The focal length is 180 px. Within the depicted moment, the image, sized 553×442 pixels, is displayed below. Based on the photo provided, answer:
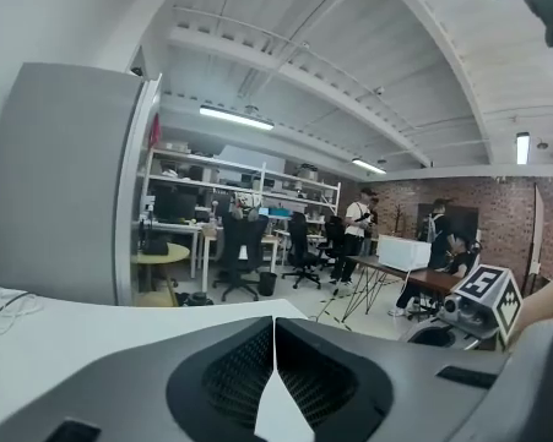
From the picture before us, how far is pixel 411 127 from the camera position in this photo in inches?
103.39

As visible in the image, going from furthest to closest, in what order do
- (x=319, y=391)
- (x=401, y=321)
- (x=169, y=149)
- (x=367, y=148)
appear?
1. (x=367, y=148)
2. (x=169, y=149)
3. (x=401, y=321)
4. (x=319, y=391)

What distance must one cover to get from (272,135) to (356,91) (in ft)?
6.456

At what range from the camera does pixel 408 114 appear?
7.525 feet

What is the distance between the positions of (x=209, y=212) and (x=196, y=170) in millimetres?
1039

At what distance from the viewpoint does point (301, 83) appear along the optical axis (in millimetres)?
1925

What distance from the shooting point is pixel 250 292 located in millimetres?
2115

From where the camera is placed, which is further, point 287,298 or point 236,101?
point 236,101

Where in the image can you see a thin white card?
(283,436)

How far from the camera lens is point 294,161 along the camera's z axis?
4.221 meters

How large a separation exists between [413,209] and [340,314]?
3490mm

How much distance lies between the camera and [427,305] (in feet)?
6.709

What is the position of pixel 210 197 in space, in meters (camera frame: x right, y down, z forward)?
(-1.066, -0.378, 2.879)

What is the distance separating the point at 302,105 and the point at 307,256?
240.0cm

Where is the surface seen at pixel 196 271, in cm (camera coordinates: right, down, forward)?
(-119.3, 75.1, 259.4)

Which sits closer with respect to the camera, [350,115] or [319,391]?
[319,391]

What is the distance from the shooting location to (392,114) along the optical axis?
2427mm

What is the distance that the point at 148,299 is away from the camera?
1.211 metres
